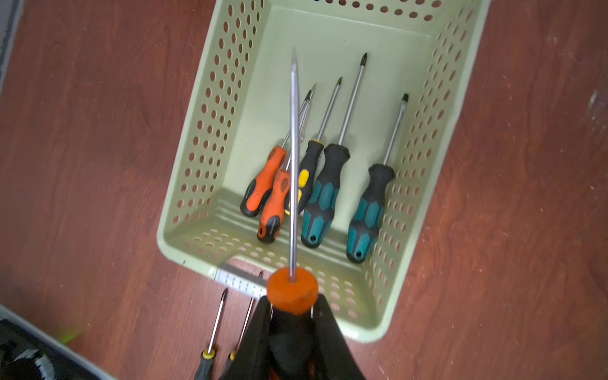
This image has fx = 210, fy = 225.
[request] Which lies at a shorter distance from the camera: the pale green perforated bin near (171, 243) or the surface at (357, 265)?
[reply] pale green perforated bin near (171, 243)
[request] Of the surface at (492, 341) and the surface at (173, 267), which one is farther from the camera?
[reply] surface at (173, 267)
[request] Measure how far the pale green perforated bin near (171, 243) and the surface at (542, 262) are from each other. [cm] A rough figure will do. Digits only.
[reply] 38
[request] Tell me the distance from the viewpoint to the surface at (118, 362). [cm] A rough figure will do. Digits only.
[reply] 30
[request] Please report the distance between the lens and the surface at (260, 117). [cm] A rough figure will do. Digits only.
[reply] 27
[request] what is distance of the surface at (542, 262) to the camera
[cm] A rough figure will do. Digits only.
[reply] 22
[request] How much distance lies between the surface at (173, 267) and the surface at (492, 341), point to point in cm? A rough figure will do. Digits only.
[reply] 39
